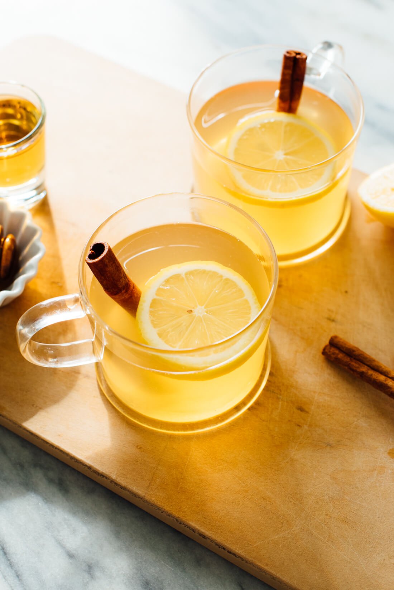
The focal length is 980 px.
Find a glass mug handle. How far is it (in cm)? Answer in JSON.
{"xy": [49, 318], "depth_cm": 45.3}
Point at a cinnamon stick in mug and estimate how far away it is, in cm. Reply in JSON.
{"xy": [113, 276], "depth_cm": 44.5}
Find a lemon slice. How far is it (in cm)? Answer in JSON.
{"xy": [194, 305], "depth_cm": 47.7}
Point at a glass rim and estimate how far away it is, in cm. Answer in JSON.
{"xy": [184, 350], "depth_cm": 42.4}
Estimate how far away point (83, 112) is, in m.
0.619
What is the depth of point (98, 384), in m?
0.500
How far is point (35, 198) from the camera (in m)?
0.570
